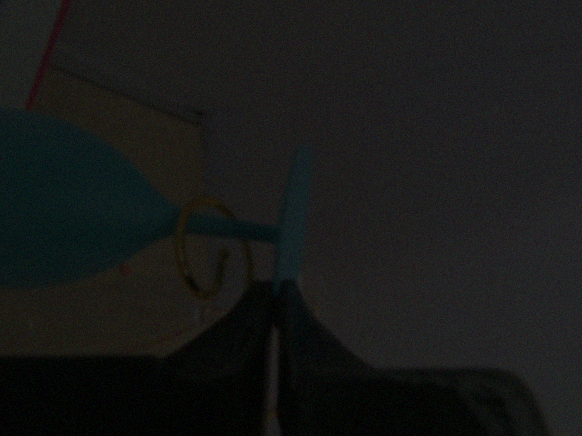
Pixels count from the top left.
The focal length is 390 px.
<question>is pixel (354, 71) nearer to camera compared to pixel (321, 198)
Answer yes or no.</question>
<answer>Yes</answer>
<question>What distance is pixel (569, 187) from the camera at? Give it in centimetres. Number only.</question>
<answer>63.2</answer>
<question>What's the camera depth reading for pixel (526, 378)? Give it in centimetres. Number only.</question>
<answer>65.7</answer>
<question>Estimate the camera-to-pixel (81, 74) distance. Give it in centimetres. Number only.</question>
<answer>51.6</answer>
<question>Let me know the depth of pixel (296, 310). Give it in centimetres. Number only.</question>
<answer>10.6</answer>
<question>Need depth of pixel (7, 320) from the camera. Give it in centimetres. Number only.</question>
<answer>39.8</answer>
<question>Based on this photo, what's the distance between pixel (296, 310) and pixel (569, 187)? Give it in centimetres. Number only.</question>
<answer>70.2</answer>
